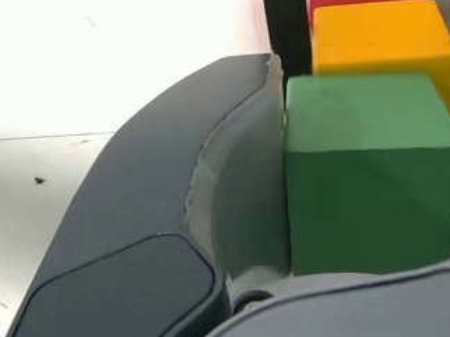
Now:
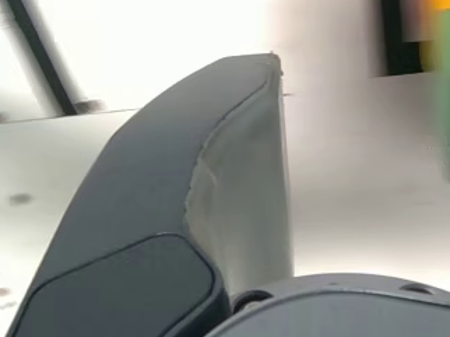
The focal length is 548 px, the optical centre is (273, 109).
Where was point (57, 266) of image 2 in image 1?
on the gripper
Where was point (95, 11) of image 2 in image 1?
out of view
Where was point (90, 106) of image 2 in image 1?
out of view
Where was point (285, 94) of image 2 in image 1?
hidden
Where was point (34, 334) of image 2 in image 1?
on the gripper
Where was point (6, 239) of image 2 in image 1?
out of view
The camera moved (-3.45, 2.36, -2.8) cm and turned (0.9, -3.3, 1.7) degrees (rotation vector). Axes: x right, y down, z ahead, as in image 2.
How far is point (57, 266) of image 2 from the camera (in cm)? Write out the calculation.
Match in image 1: it moves with the camera, so can't triangulate
Depth by eye: about 7.3 cm
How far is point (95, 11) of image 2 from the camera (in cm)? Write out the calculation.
Match in image 1: out of view, so can't triangulate
Depth by eye: about 28.0 cm
